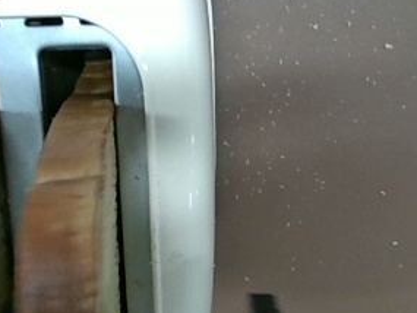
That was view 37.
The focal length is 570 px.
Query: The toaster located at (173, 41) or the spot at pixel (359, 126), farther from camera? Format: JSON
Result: {"answer": "spot at pixel (359, 126)"}
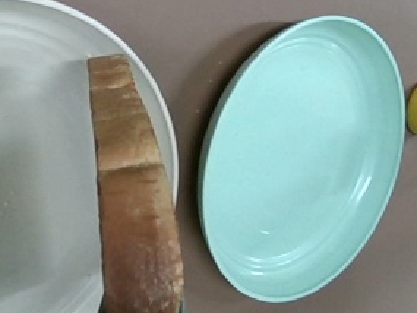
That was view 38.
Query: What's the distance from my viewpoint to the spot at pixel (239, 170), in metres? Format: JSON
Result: {"answer_m": 0.380}
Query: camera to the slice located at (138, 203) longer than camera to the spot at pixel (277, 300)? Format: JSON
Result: {"answer": false}
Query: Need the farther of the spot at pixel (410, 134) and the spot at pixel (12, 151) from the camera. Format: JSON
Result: {"answer": "spot at pixel (410, 134)"}
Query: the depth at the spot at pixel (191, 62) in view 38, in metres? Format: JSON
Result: {"answer_m": 0.338}
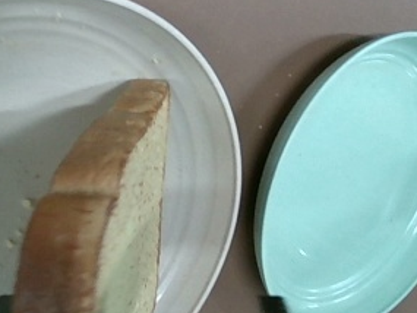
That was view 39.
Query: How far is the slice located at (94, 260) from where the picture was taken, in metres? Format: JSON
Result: {"answer_m": 0.125}
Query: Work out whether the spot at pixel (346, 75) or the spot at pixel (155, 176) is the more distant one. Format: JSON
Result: {"answer": "spot at pixel (346, 75)"}
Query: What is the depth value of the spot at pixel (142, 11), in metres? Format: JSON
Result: {"answer_m": 0.225}
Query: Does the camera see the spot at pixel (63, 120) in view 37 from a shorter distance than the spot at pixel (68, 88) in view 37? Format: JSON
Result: {"answer": true}
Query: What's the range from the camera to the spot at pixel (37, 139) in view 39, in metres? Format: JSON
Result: {"answer_m": 0.236}
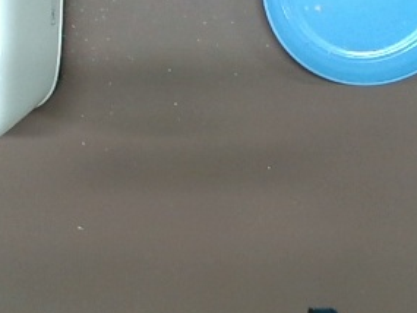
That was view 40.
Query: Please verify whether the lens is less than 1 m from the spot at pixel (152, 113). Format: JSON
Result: {"answer": true}
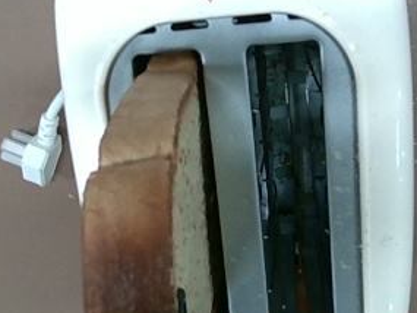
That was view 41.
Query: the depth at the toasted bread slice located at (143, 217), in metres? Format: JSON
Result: {"answer_m": 0.141}
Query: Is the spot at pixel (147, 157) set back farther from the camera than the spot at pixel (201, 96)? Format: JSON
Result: {"answer": false}
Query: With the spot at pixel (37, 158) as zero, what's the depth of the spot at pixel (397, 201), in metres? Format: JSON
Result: {"answer_m": -0.156}
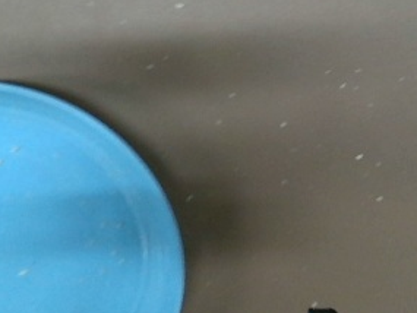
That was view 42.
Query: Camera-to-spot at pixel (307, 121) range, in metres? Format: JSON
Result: {"answer_m": 0.306}
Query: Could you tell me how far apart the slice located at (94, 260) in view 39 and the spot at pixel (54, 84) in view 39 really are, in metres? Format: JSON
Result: {"answer_m": 0.126}
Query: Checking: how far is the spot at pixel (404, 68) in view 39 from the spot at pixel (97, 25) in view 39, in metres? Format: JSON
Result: {"answer_m": 0.221}
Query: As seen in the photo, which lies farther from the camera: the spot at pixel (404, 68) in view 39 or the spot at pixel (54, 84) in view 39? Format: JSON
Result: {"answer": "spot at pixel (404, 68) in view 39"}
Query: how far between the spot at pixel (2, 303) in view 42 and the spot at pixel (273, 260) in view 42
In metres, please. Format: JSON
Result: {"answer_m": 0.151}
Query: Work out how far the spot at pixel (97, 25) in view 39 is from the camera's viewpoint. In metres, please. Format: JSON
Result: {"answer_m": 0.225}
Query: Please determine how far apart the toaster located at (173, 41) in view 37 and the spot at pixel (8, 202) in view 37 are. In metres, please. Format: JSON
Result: {"answer_m": 0.085}
